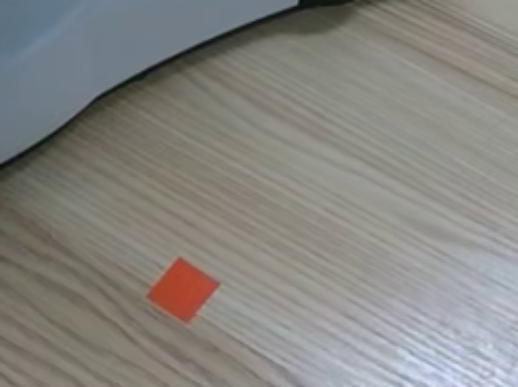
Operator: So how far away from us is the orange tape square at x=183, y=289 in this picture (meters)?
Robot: 0.309 metres
